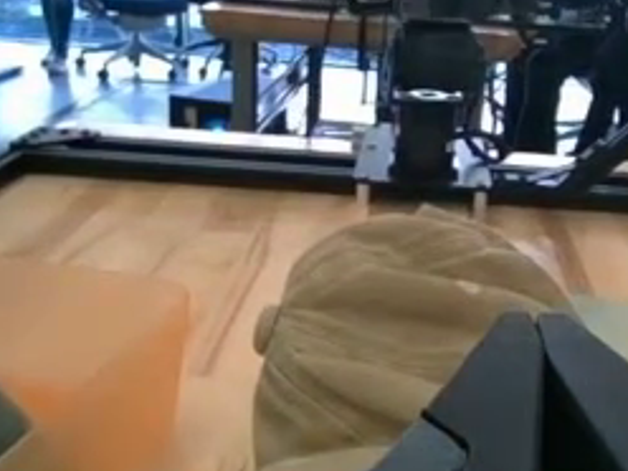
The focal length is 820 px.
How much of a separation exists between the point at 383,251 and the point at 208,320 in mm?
263

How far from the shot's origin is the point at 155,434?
0.420 meters

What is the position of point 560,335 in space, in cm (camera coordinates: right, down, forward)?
(2.9, 1.2, 9.4)

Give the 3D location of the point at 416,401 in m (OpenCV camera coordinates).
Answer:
(0.031, 0.050, 0.247)

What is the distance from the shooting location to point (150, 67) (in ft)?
14.667

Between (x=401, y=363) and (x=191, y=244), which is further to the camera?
(x=191, y=244)

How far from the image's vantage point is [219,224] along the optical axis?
27.34 inches

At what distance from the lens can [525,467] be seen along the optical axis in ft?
0.209

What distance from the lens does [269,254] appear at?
2.098 ft

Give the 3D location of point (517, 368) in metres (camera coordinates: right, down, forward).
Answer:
(0.021, 0.014, 0.083)

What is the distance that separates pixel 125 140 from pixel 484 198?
1.175 ft

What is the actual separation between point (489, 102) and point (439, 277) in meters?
0.508

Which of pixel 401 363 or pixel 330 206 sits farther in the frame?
pixel 330 206

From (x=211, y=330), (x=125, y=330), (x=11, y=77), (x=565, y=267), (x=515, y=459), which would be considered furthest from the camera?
(x=11, y=77)

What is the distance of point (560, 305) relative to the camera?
0.302 m

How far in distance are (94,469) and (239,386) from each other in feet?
0.327

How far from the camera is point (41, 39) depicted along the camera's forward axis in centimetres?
454.6

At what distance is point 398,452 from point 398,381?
190 millimetres

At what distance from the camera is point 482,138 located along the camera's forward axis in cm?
77.2

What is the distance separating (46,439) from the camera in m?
0.340

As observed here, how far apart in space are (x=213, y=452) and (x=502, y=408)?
356 mm

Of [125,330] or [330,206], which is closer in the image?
[125,330]

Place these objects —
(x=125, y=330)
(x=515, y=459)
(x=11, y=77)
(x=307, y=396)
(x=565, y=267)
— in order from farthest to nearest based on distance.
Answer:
(x=11, y=77), (x=565, y=267), (x=125, y=330), (x=307, y=396), (x=515, y=459)
